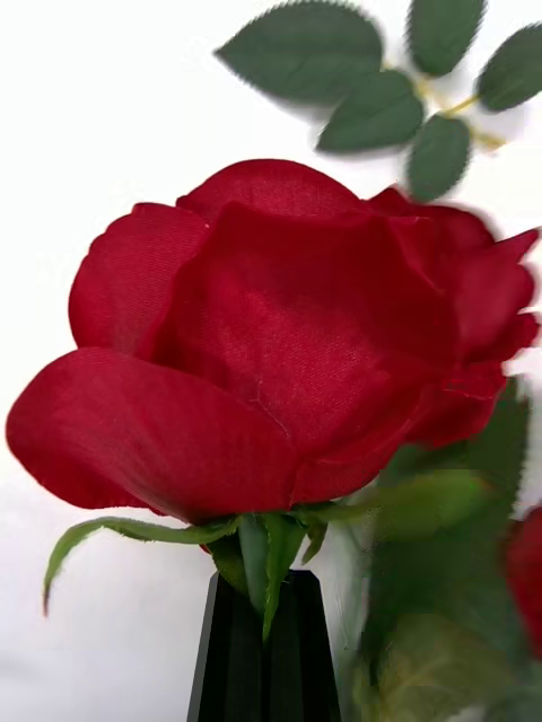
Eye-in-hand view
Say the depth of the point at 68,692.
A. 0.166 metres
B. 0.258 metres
A
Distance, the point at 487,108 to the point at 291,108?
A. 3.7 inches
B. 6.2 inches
A
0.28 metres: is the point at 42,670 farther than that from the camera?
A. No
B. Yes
A
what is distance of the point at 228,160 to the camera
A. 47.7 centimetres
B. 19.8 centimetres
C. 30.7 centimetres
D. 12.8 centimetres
B
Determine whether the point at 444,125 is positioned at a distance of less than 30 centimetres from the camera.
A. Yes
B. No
A
